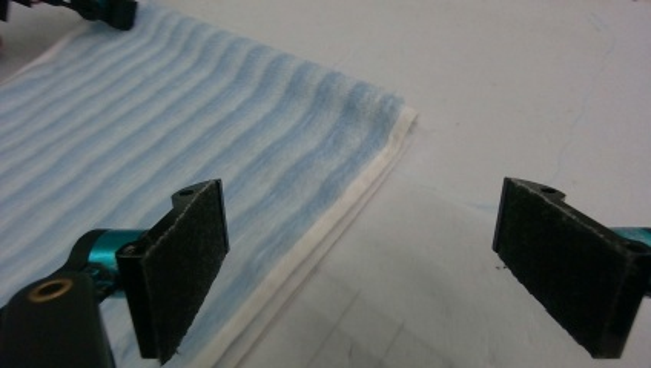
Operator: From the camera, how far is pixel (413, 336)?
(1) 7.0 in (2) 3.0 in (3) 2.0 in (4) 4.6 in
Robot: (4) 4.6 in
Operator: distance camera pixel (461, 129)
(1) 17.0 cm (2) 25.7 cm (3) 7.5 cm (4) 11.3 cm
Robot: (1) 17.0 cm
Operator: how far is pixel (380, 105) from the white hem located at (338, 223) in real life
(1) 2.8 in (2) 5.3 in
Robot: (1) 2.8 in
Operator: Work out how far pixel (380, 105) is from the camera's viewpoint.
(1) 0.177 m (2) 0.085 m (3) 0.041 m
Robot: (1) 0.177 m
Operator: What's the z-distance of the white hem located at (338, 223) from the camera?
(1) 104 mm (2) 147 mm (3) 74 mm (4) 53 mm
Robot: (2) 147 mm
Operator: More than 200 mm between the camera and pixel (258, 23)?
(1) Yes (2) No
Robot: (1) Yes
